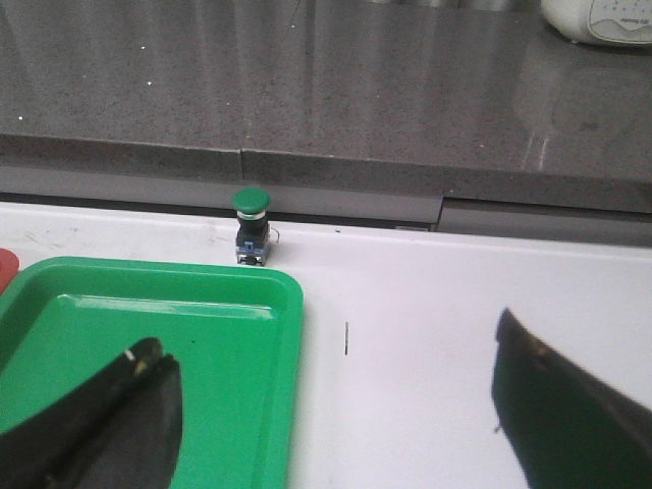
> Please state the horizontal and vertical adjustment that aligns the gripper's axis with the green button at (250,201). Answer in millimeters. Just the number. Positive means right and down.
-78, 73
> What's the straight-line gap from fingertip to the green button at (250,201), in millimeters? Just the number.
390
